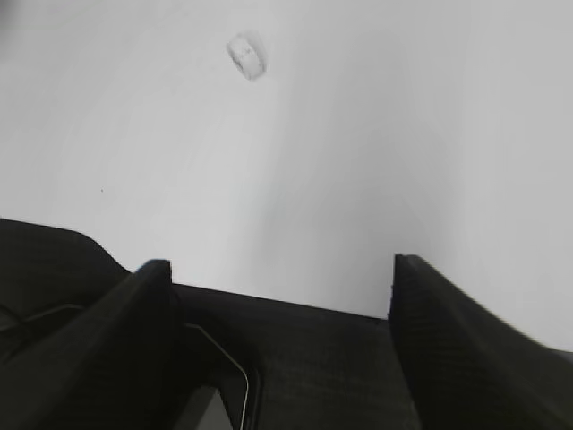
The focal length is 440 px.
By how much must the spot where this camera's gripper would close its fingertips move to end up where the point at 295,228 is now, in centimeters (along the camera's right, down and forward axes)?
(0.6, -0.4, 18.3)

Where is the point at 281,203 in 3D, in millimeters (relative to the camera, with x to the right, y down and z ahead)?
(-5, 4, 306)

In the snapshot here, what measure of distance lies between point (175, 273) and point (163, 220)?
38 millimetres

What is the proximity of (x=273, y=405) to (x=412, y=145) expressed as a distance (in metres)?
0.583

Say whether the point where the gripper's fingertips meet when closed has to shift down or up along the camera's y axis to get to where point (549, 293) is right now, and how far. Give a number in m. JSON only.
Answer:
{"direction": "down", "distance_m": 0.038}

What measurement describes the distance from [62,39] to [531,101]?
13.16 inches

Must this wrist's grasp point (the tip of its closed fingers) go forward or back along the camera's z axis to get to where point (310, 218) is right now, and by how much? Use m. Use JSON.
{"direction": "forward", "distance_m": 0.183}

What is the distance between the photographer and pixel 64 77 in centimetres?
31.5

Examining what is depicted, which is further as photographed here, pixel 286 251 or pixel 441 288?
pixel 286 251

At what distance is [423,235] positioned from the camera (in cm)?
30.1

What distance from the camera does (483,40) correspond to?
0.313 m

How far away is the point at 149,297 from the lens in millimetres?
100

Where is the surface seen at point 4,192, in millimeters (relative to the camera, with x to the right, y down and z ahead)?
(-199, -5, 310)

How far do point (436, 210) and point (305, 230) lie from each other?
9.1cm

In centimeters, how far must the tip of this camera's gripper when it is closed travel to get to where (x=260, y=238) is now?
18.4

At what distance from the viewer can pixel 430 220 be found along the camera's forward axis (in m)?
0.302

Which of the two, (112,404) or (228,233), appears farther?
(228,233)

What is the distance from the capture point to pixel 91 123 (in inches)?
12.32

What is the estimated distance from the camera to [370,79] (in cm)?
31.2

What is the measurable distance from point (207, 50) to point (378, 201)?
0.530ft

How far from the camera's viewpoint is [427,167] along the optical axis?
30.6 cm

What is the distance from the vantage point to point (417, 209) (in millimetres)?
303

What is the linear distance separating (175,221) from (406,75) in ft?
0.633

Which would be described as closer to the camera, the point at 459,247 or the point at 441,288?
the point at 441,288

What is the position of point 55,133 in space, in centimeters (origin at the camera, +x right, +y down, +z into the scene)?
(-16.5, -4.6, 31.3)
